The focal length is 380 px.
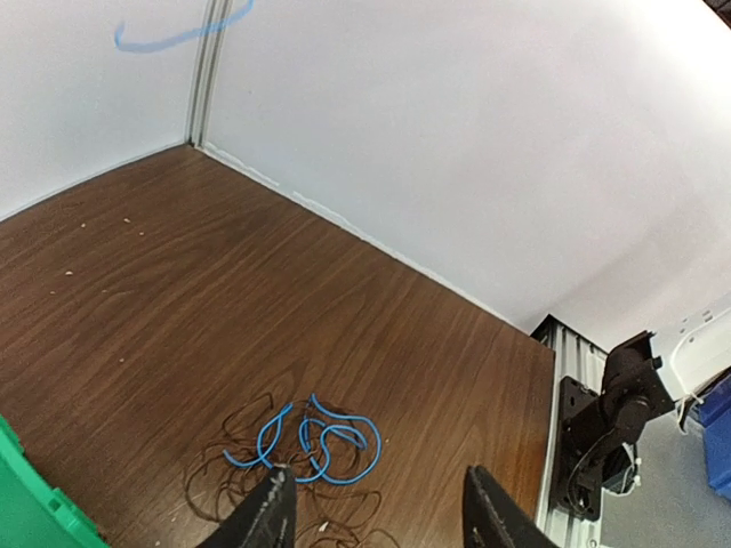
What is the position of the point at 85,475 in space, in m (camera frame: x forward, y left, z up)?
(0.206, 0.217, -0.142)

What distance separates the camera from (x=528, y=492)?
32.8 cm

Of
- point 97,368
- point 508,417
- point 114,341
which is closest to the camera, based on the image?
point 97,368

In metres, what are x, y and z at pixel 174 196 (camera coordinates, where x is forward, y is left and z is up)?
(0.481, 0.282, 0.124)

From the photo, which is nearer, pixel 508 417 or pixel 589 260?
pixel 508 417

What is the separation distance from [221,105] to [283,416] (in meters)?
0.561

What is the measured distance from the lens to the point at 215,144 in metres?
0.649

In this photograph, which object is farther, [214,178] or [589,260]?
[214,178]

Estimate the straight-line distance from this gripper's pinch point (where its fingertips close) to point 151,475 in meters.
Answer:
0.237

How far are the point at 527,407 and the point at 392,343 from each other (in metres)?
0.180

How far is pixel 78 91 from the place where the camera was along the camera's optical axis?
0.370 metres

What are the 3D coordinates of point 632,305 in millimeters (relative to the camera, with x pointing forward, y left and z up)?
(500, -394, -31)

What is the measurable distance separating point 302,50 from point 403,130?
204mm

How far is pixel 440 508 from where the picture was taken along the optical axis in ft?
0.960

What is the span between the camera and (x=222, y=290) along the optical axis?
0.393m

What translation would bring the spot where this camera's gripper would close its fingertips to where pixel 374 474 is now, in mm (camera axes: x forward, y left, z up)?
(208, 2, -108)

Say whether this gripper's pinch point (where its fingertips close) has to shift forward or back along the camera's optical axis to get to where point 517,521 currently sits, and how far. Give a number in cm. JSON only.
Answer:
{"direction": "back", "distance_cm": 3.1}

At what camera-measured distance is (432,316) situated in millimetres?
481

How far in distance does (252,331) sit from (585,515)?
1.299ft

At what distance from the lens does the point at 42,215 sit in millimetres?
363

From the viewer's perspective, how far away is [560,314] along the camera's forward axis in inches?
22.01

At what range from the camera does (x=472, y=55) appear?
1.392ft

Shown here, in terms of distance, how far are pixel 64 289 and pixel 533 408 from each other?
21.36 inches

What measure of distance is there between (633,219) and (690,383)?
0.262 m

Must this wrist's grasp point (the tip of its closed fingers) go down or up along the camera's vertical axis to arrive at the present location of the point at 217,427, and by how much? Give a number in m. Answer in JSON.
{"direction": "down", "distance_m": 0.064}

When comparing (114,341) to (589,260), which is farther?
(589,260)

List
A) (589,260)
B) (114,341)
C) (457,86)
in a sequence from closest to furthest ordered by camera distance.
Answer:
(114,341), (457,86), (589,260)
